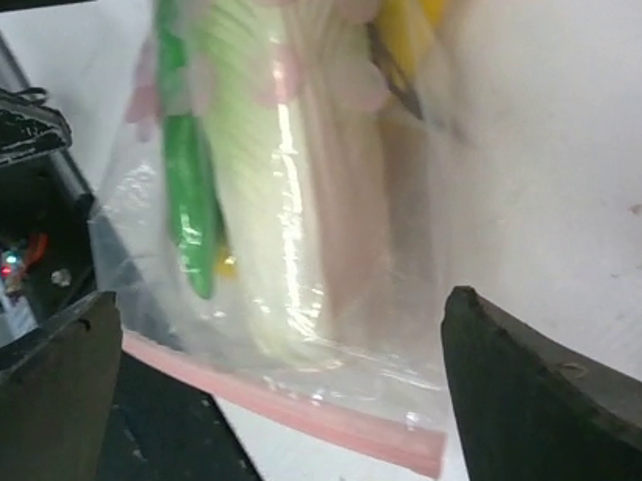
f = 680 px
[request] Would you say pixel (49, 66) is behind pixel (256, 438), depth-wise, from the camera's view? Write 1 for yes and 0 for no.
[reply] 1
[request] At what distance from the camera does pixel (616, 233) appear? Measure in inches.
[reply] 11.6
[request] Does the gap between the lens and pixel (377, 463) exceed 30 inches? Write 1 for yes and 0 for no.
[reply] 0
